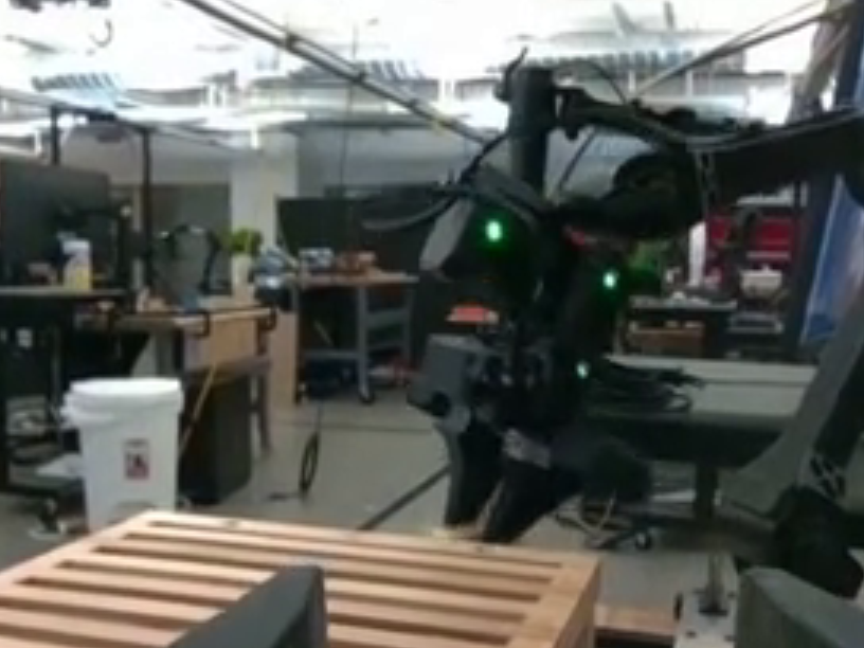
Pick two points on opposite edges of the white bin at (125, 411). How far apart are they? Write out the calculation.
Physical size ≈ 35.9 cm
Opposite edges: (81, 454), (176, 454)
Size in the image = 176 - 81 = 95 px
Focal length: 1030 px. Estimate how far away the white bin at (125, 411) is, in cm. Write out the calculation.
Depth = focal length * physical size / size in the image = 1030 * 35.9 / 95 = 389.2 cm
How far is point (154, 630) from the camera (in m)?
0.394
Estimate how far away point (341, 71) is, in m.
5.312
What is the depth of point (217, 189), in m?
5.634
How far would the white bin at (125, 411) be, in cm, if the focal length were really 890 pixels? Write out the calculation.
Depth = focal length * physical size / size in the image = 890 * 35.9 / 95 = 336.3 cm
